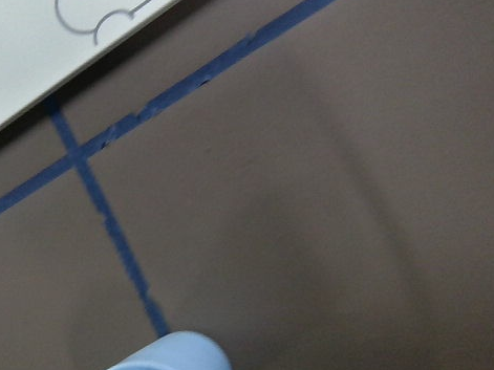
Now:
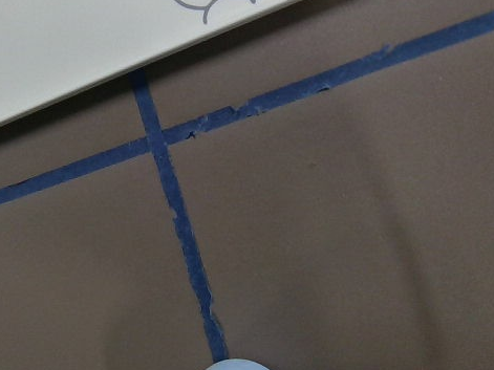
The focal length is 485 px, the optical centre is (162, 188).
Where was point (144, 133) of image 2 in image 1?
[65, 152]
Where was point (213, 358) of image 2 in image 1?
[157, 335]
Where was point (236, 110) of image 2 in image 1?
[137, 115]
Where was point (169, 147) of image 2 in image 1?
[88, 159]
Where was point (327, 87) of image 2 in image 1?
[207, 79]
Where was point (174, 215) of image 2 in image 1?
[104, 218]
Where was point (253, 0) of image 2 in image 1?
[132, 16]
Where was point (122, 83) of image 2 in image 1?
[38, 112]
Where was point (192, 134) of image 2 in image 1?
[105, 144]
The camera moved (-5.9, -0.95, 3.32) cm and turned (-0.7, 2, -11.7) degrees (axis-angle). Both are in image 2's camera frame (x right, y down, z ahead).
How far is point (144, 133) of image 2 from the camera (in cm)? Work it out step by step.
Match in image 1: (65, 152)
Lens distortion: small
Without the rotation = (65, 152) rotated by (0.7, -2, 11.7) degrees = (57, 125)
Parallax in x = 57 - 144 = -87 px
Pixels from centre = 57 - 162 = -105 px
Depth = (focal length * move right - pixels from centre * move ahead) / parallax = (485 * (-5.9) - (-105) * 3.32) / (-87) = (-2861.5 - (-348.6)) / (-87) = -2512.9 / (-87) = 28.9 cm
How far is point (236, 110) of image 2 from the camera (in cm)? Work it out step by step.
Match in image 1: (137, 115)
Lens distortion: small
Without the rotation = (137, 115) rotated by (0.7, -2, 11.7) degrees = (136, 104)
Parallax in x = 136 - 236 = -100 px
Pixels from centre = 136 - 162 = -26 px
Depth = (focal length * move right - pixels from centre * move ahead) / parallax = (485 * (-5.9) - (-26) * 3.32) / (-100) = (-2861.5 - (-86.32)) / (-100) = -2775.18 / (-100) = 27.8 cm
